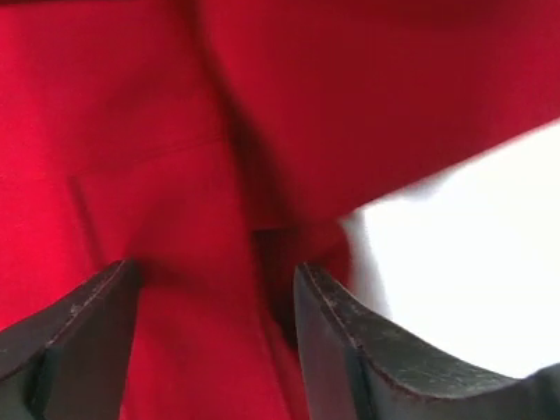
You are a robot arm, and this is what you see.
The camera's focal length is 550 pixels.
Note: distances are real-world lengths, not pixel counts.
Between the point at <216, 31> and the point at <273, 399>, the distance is 0.105 meters.
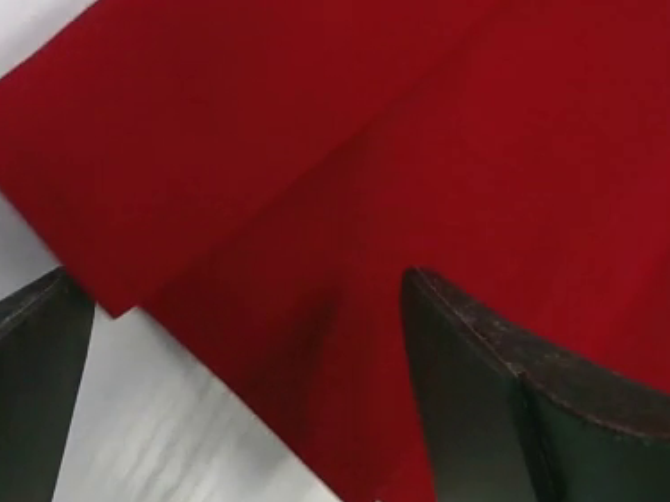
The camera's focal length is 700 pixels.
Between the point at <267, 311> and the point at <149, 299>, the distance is 0.028 meters.
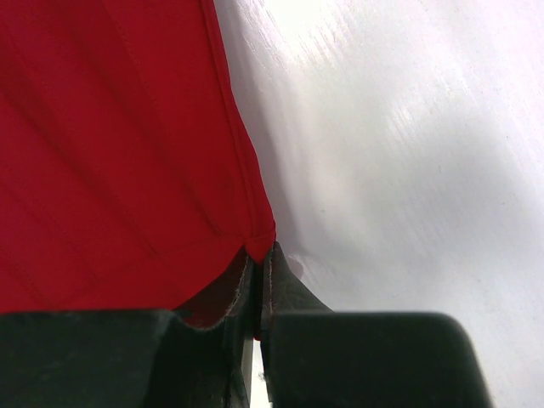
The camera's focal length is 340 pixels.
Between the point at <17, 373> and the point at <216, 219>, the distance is 0.125 meters.
